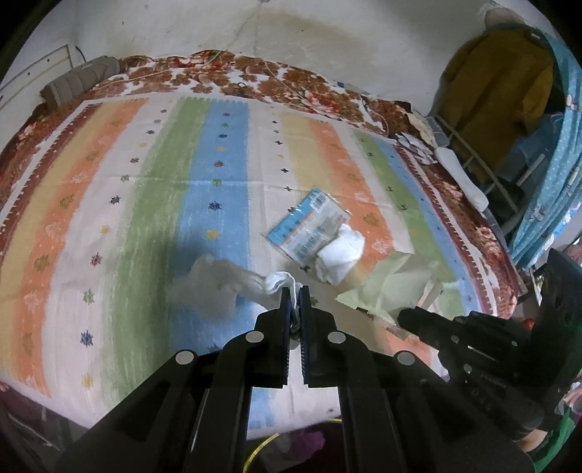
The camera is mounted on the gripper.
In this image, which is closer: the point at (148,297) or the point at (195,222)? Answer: the point at (148,297)
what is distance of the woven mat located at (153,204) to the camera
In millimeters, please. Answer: 323 millimetres
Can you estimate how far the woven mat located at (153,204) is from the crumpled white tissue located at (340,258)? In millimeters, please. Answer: 337 millimetres
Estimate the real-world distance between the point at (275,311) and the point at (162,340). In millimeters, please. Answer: 219 millimetres
